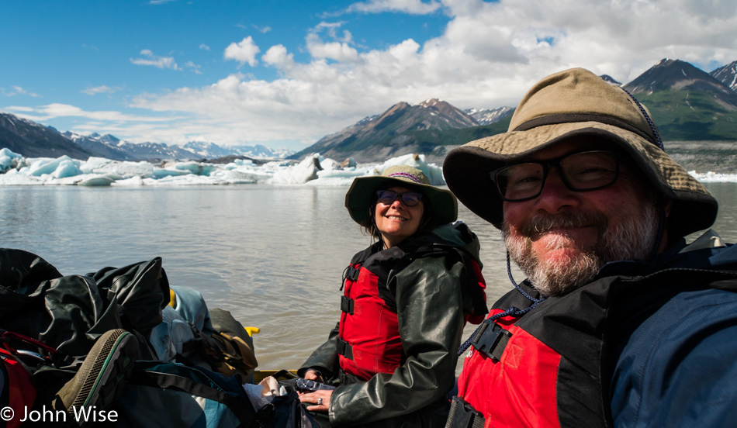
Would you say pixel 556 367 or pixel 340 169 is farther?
pixel 340 169

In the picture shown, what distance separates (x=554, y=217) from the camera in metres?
1.07

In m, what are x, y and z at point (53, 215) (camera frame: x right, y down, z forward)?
(-11.74, 0.07, 15.57)

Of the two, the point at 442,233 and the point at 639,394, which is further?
the point at 442,233

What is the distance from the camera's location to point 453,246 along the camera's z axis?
1900 mm

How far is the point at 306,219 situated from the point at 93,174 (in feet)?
122

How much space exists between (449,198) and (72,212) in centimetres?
1938

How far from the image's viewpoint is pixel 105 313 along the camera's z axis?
5.37 ft

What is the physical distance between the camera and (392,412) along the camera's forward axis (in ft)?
5.66

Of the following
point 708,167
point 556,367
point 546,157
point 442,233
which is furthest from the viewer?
point 708,167

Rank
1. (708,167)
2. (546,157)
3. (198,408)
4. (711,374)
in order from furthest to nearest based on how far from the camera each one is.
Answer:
1. (708,167)
2. (198,408)
3. (546,157)
4. (711,374)

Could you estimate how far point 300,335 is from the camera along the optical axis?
4.49m

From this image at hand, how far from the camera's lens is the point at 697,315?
0.68m

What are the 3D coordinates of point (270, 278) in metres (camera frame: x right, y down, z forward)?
(-1.60, 1.06, 6.82)

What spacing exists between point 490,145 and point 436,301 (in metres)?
0.82

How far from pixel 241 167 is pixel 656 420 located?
57394 millimetres

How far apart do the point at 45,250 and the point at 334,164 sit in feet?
137

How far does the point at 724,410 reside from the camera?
1.90ft

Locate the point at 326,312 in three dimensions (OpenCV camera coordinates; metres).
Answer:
(-0.53, 1.23, 5.20)

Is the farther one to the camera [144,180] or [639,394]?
[144,180]

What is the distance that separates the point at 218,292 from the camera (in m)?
6.02

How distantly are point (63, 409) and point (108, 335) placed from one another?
0.75ft

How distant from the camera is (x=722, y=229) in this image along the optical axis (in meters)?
11.5
